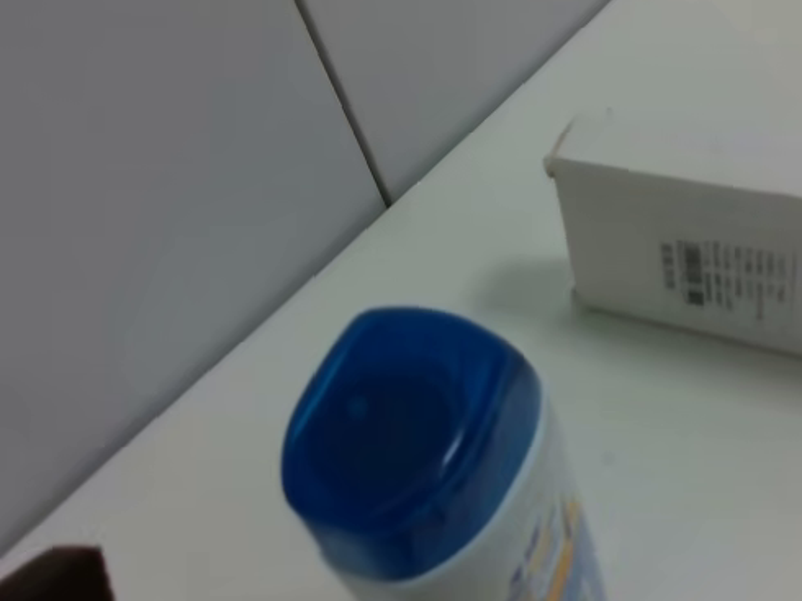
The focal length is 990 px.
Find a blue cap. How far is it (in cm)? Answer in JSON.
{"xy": [413, 426], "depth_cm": 16.4}
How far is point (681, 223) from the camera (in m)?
0.313
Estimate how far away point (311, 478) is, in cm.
16.1
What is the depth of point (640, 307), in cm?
35.2
